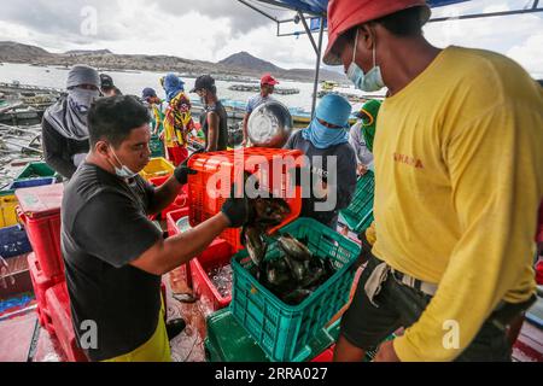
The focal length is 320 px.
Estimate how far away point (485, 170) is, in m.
0.722
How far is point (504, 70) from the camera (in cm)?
74.7
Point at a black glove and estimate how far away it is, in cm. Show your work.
Position in the image: (237, 210)
Edge pixels: (232, 187), (239, 227)
Span in pixels = √((239 − 232)² + (227 − 187)²) = 41 px
Real span ≈ 14.7 cm
Distance = focal length × real span ÷ span in pixels = 320 × 14.7 ÷ 41 = 114.7 cm
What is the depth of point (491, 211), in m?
0.714
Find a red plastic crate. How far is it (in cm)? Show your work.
Position in the image: (233, 173)
Edge pixels: (188, 193), (302, 165)
Span in pixels = √((302 − 188)² + (193 − 165)²) = 117 px
Real span ≈ 48.4 cm
Distance = focal length × real span ÷ span in pixels = 320 × 48.4 ÷ 117 = 132.4 cm
